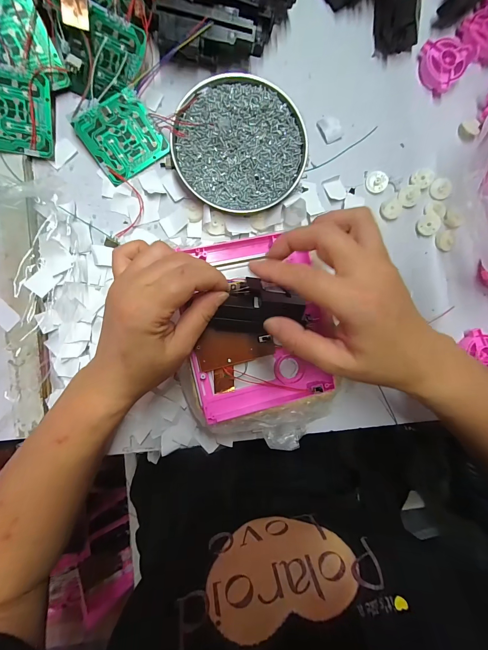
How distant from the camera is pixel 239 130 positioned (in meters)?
0.303

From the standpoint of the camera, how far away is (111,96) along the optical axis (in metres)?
0.288

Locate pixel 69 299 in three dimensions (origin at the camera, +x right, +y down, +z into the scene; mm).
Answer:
(-178, -26, 296)

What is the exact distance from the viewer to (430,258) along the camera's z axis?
0.340 meters

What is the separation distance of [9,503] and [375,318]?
28.9cm

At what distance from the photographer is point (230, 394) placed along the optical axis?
0.285 m

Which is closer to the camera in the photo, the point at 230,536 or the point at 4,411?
the point at 230,536

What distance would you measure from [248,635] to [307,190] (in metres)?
0.372

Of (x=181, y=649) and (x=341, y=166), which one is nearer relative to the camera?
(x=181, y=649)

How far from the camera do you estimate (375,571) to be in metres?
0.191

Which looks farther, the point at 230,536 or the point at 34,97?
the point at 34,97

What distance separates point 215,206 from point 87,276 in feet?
0.499

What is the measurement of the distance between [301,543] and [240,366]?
0.486 feet

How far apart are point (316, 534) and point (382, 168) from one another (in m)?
0.373

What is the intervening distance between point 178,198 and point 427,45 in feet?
1.059

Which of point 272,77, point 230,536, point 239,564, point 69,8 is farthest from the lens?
point 272,77

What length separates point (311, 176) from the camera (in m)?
0.324

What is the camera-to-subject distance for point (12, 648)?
19.6cm

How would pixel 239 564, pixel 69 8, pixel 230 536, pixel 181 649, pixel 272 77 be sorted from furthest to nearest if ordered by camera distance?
pixel 272 77
pixel 69 8
pixel 230 536
pixel 239 564
pixel 181 649

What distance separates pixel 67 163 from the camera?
30.0 centimetres

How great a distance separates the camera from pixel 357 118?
12.95 inches

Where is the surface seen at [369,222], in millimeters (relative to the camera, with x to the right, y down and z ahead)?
(84, -69, 194)

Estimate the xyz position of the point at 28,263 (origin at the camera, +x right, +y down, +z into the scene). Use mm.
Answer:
(-214, -61, 288)
